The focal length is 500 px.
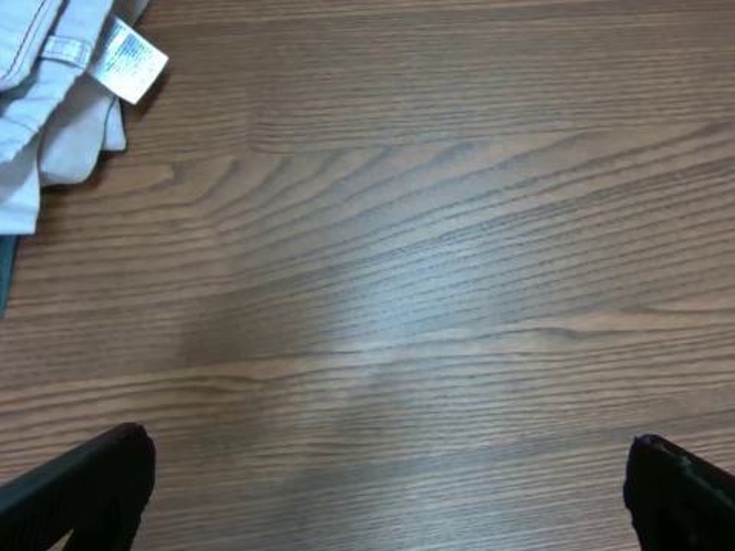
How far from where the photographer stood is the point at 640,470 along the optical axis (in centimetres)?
8.8

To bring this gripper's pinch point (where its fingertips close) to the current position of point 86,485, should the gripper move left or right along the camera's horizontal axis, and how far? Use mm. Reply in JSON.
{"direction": "left", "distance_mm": 47}

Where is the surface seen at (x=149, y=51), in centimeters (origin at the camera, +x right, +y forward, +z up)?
(-12.5, 29.1, 12.9)

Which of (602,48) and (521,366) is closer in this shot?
(521,366)

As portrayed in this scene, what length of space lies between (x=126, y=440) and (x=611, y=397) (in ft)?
0.978

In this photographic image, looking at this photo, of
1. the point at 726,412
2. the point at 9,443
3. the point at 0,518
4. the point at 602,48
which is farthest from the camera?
the point at 602,48

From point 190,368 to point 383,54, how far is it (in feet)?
0.755

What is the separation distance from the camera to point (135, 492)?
3.64 inches

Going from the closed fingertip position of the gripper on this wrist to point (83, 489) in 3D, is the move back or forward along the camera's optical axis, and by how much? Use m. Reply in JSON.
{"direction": "back", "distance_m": 0.018}

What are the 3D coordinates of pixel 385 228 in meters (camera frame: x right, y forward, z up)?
(0.011, 0.311, 0.029)

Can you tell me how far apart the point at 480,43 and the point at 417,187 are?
109 millimetres

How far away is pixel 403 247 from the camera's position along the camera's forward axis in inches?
12.21

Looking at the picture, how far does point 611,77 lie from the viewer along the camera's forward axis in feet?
1.084

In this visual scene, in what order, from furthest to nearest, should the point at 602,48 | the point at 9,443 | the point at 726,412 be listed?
the point at 602,48
the point at 726,412
the point at 9,443

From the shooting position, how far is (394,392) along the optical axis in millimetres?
300

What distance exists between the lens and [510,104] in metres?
0.324

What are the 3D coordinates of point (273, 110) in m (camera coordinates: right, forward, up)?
(-0.059, 0.315, 0.103)

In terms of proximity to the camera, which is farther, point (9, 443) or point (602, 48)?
point (602, 48)

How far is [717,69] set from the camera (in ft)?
1.101

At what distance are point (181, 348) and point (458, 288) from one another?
0.170 meters

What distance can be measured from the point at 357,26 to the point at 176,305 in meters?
0.210

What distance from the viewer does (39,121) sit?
24.3 centimetres

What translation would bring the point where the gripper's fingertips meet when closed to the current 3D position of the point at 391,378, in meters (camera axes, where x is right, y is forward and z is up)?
(0.011, 0.206, -0.029)

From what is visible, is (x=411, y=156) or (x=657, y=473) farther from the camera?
(x=411, y=156)

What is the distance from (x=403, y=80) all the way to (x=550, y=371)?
0.685 ft

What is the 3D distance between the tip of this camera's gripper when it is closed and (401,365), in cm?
20.9

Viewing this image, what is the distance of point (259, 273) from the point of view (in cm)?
30.4
